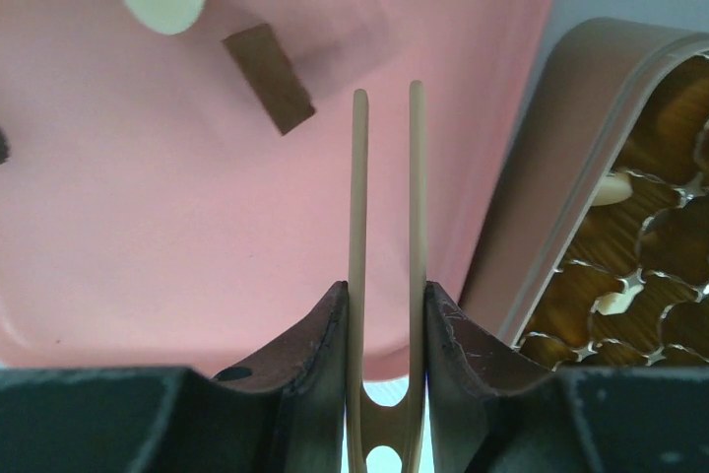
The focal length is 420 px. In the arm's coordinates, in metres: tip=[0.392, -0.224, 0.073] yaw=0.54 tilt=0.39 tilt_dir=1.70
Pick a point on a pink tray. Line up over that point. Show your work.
Pink tray: at (161, 214)
Where the gripper would land: (368, 215)
Gap right in the picture ≈ -0.090 m
Gap up in the picture ≈ 0.008 m
Picture right, in the arm's axes = (cos(yaw), sin(yaw)) = (cos(0.54), sin(0.54)) = (0.858, 0.514)
Picture up, in the arm's axes = (-sin(yaw), cos(yaw)) = (-0.514, 0.858)
Move = gap right × picture right + gap up × picture up = -0.090 × (0.858, 0.514) + 0.008 × (-0.514, 0.858) = (-0.081, -0.039) m
Target = tip + move = (0.392, -0.224) + (-0.081, -0.039) = (0.311, -0.263) m
Length of the move = √((-0.081)² + (-0.039)²) = 0.090 m
Already lined up (within 0.02 m)? 0.090 ≥ 0.02, so no
